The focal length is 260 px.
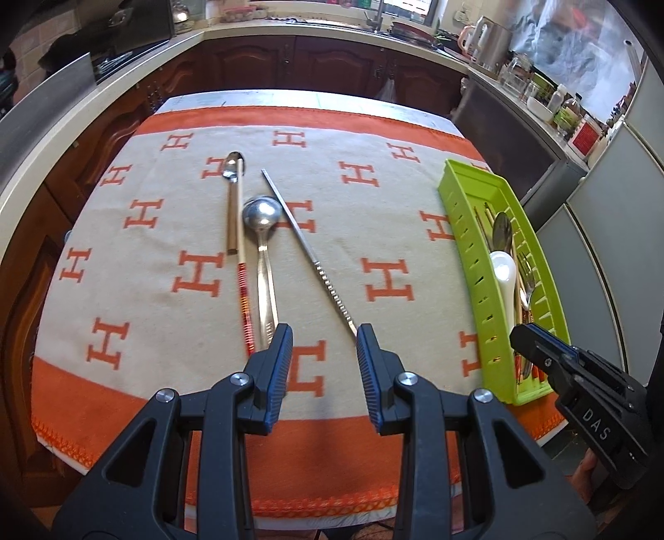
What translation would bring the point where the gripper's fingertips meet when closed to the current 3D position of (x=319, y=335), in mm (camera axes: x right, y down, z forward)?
(-5, 24, 65)

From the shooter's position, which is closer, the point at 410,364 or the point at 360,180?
the point at 410,364

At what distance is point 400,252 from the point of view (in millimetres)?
251

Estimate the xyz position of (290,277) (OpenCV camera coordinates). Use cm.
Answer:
(-3.1, 1.4, 21.9)

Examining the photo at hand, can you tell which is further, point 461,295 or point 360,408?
point 461,295

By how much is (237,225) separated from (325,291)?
10.4 cm

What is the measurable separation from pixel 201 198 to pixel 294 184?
10.7 centimetres

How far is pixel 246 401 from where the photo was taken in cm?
7.2

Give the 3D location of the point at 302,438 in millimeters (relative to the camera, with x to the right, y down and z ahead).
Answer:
(-17, 127, 150)

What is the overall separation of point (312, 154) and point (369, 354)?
28.5 cm

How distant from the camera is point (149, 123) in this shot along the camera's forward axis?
331 millimetres

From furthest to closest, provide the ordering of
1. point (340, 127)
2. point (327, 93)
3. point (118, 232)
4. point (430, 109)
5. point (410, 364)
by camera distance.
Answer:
1. point (430, 109)
2. point (327, 93)
3. point (340, 127)
4. point (118, 232)
5. point (410, 364)

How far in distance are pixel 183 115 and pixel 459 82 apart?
3.525ft

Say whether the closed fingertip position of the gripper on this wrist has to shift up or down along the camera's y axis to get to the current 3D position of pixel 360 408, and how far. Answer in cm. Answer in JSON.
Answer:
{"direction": "down", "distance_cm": 7.6}

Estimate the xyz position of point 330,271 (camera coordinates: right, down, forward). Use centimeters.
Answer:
(0.4, 0.9, 22.7)

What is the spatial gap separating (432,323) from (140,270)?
0.912 ft

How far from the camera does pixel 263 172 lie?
283mm

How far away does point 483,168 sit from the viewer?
0.39 m

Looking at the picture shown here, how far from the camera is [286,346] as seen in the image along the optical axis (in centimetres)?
10.6

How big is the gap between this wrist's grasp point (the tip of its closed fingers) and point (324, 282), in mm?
91

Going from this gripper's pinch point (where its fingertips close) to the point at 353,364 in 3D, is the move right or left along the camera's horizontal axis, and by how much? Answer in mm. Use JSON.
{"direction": "right", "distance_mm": 22}

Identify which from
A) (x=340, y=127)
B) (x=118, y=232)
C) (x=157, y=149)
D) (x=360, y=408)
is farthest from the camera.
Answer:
(x=340, y=127)

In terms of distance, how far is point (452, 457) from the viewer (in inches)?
5.83

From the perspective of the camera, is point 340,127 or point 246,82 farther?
point 246,82

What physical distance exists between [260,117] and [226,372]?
0.37 meters

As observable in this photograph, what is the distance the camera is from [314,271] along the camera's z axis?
225 millimetres

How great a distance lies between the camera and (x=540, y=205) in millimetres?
558
